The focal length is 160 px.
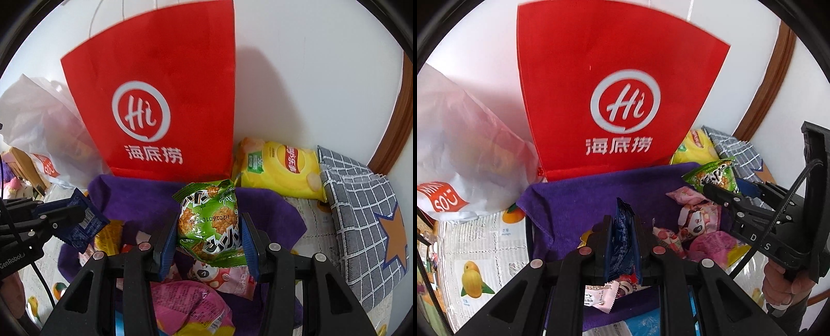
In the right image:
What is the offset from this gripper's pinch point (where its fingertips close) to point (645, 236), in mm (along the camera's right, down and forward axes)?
(15, -2, -42)

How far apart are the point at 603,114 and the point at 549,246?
7.48 inches

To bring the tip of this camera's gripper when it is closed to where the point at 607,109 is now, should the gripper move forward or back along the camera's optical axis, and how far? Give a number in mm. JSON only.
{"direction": "forward", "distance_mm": 36}

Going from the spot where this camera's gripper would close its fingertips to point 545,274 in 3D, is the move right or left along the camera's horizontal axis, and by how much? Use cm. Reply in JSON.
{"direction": "left", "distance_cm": 3.5}

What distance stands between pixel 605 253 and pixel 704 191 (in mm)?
144

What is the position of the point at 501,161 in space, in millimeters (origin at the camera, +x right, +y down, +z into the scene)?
(-158, -25, 166)

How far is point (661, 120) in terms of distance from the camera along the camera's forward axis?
19.8 centimetres

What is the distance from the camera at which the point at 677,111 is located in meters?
0.190

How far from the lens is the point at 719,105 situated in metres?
0.375

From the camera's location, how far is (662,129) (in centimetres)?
21.1

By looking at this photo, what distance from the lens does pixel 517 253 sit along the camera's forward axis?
0.182m

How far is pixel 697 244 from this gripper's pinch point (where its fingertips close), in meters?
0.113

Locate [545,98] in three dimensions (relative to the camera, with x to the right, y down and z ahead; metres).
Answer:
(-0.076, -0.081, 0.130)

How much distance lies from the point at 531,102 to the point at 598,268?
0.155 meters

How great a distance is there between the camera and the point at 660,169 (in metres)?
0.281

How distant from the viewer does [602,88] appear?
0.466ft

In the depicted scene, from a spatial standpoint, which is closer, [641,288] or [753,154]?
[641,288]

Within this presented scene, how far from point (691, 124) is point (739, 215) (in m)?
0.163

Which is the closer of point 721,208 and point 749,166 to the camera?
point 721,208

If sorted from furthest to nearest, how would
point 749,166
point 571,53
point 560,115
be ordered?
point 749,166, point 560,115, point 571,53

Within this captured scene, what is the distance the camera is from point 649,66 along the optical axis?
0.429 feet

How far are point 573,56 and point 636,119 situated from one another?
0.355 ft

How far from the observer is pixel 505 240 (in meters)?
0.187

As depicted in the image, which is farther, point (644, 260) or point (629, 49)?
point (629, 49)

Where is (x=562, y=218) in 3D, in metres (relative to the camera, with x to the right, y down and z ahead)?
(-0.090, 0.060, 0.228)

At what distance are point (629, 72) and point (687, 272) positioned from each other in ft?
0.560

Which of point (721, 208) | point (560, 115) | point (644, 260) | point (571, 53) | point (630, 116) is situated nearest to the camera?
point (644, 260)
